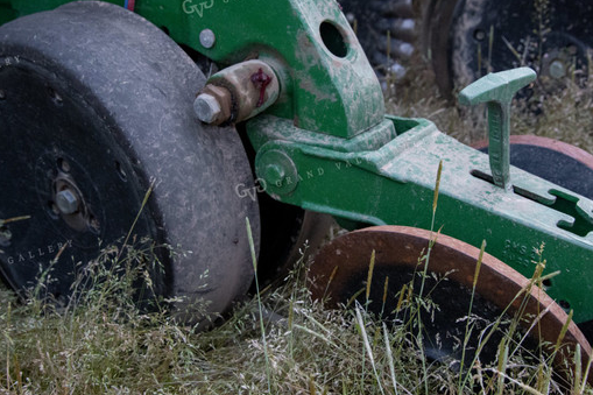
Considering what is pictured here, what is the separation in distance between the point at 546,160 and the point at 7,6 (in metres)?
1.59

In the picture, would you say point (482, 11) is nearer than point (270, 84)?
No

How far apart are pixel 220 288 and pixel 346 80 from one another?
0.56m

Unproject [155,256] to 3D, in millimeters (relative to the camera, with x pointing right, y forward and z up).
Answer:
(-310, 1965, -131)

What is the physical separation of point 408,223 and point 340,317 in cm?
25

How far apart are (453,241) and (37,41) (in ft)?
3.45

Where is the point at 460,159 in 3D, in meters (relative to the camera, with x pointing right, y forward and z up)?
(0.38, 2.02, 0.09)

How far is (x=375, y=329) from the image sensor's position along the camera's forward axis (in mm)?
1827

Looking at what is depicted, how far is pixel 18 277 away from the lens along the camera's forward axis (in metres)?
2.41

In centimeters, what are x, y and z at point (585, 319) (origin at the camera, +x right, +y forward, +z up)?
(60, 181, -25)

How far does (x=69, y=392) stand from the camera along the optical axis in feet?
6.13

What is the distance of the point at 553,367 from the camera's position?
1.68 metres

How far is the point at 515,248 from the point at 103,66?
3.20 ft

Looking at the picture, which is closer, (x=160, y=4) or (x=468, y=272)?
(x=468, y=272)

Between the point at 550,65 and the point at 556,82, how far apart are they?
6cm

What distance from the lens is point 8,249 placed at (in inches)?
93.9

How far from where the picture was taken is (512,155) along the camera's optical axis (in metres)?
2.23

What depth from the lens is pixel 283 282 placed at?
2.41 m

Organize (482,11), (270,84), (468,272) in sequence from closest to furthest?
(468,272) < (270,84) < (482,11)

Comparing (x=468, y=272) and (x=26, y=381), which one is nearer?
(x=468, y=272)

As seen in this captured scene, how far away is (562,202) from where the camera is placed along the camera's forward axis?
192 centimetres

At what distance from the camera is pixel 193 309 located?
2.06 m

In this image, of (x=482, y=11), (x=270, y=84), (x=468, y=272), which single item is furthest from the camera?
(x=482, y=11)
